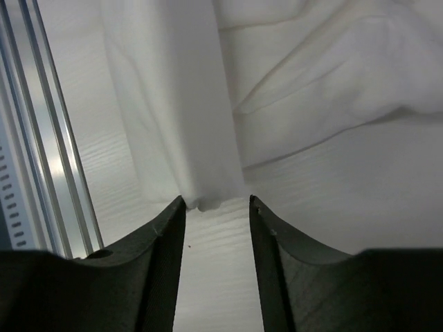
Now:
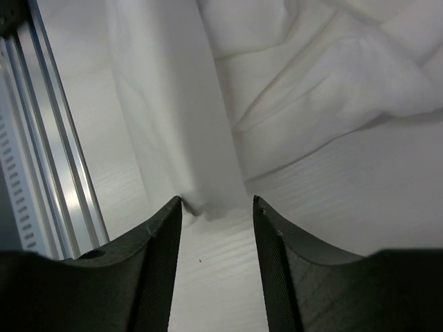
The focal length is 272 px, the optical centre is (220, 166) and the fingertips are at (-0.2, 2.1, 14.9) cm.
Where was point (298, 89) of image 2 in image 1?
[312, 72]
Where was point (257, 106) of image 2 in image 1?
[263, 87]
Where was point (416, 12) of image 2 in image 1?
out of view
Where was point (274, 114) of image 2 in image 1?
[282, 98]
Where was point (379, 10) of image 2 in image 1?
out of view
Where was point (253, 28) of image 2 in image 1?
out of view
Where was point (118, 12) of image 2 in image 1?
out of view
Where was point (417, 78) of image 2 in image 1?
out of view
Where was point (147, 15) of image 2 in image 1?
out of view
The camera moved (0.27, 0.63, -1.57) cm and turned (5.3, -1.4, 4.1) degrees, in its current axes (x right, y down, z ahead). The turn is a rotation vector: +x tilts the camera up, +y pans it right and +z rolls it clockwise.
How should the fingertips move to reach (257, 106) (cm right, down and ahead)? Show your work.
Same point in image 1: (263, 87)
Lens distortion: small
With the camera's turn undone = (263, 87) rotated by (-5.3, 1.4, -4.1) degrees = (264, 110)
Disparity in x = 264 - 257 = 7 px, too small to triangulate
Depth ≈ 20.3 cm
Right of the camera = (x - centre x) * depth / focal length = (257 - 220) * 20.3 / 272 = 2.8 cm
Down from the camera = (y - centre y) * depth / focal length = (106 - 166) * 20.3 / 272 = -4.5 cm
From the fingertips = (right, down, depth) - fingertips = (2.8, -4.5, 20.3) - (-0.2, 2.1, 14.9) = (3.0, -6.6, 5.4) cm
Between the fingers? no
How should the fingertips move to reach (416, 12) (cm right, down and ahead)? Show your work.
Same point in image 1: out of view, so can't triangulate
Depth ≈ 16.5 cm
Right of the camera ≈ 12.1 cm
Down from the camera ≈ -9.5 cm
From the fingertips = (right, down, depth) - fingertips = (12.1, -9.5, 16.5) - (-0.2, 2.1, 14.9) = (12.3, -11.6, 1.6) cm
Between the fingers? no
